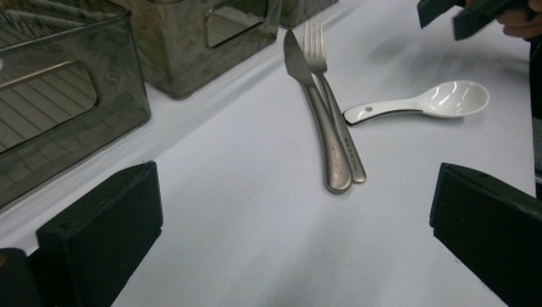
The camera's distance to pixel (356, 242) is greater than its distance to pixel (123, 184) by nine centimetres.
Pixel (139, 269) and pixel (123, 184) are nine centimetres apart.
For pixel (139, 269) versus pixel (129, 179), closer to the camera is pixel (129, 179).
Looking through the camera, pixel (141, 228) is about eight centimetres away.
The camera sees pixel (113, 270) at a depth of seven centimetres.
The straight-line distance between pixel (188, 205) and pixel (113, 270) is ten centimetres.
